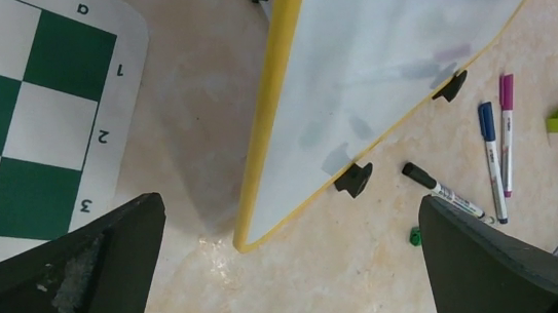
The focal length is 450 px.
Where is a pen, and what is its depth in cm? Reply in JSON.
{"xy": [484, 110], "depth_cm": 47.6}
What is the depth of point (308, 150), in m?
0.221
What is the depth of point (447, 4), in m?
0.233
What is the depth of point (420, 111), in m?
0.413
